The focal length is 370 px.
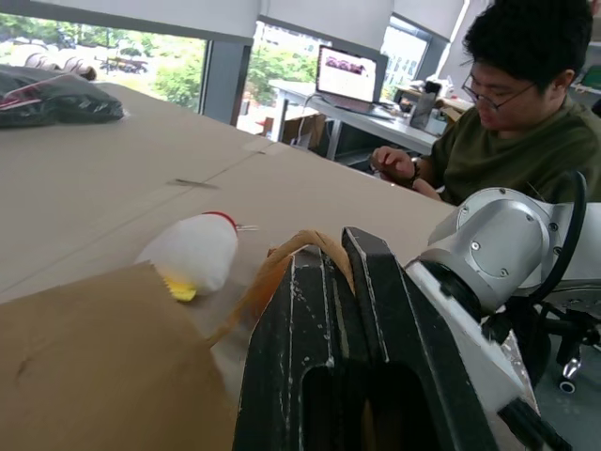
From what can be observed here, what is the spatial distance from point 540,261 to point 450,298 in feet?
0.255

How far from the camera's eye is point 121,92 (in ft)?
2.302

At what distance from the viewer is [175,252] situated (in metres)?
0.267

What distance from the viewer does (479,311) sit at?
193mm

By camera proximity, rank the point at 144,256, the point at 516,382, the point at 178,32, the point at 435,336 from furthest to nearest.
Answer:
the point at 178,32 > the point at 144,256 > the point at 516,382 > the point at 435,336

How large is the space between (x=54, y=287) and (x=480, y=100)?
2.883 ft

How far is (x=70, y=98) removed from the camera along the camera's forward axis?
1.637 ft

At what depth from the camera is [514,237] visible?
8.28 inches

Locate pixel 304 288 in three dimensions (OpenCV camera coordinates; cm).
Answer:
(0.1, 1.2, 6.9)

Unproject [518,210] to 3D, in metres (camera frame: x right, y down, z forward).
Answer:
(0.128, -0.009, 0.217)

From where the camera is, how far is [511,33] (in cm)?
73.7

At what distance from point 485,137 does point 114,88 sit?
823mm

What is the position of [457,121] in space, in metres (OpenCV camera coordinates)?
(0.402, -0.268, 0.953)

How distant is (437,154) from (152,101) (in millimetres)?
700

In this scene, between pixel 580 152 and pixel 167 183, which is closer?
pixel 167 183

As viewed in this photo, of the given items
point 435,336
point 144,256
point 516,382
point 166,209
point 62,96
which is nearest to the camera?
point 435,336

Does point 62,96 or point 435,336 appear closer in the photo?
point 435,336

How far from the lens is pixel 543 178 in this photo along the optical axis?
2.673 feet

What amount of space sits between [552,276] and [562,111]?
792mm

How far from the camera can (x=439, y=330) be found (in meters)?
0.063

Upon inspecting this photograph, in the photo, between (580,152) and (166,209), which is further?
(580,152)

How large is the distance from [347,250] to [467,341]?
10.4cm

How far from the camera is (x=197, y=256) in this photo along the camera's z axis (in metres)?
0.271
